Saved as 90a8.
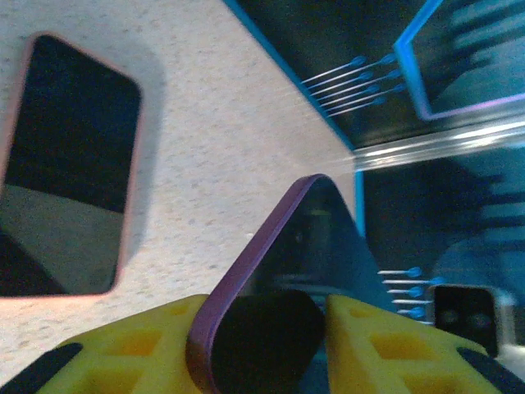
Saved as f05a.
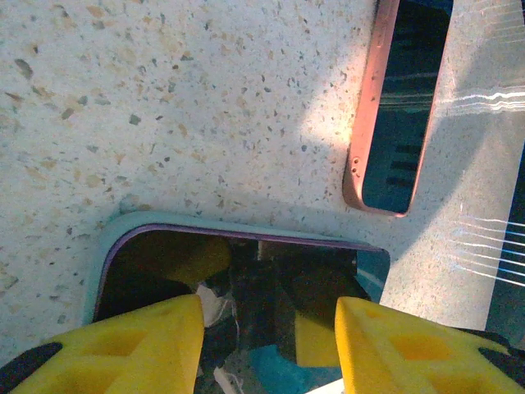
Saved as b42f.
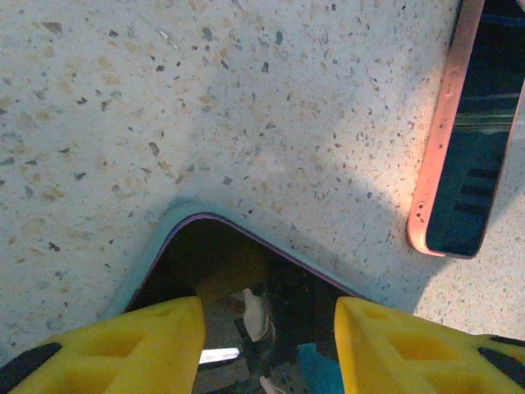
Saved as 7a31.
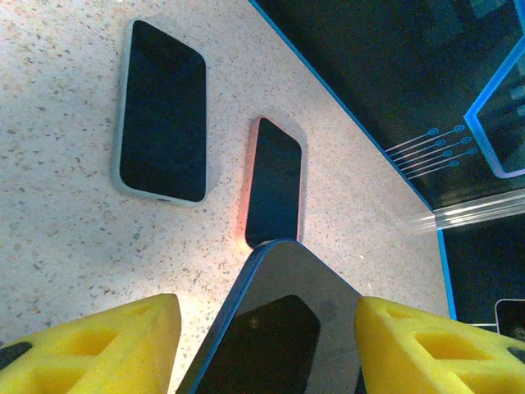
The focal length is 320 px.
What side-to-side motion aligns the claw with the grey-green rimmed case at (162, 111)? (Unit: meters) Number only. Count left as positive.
0.082

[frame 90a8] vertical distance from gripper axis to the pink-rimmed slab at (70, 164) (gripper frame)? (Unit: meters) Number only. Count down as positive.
-0.006

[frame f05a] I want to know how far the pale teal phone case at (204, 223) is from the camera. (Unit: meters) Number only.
0.101

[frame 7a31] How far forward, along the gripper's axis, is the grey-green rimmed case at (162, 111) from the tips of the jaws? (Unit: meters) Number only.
0.181

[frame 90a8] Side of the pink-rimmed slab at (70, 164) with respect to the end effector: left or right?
left

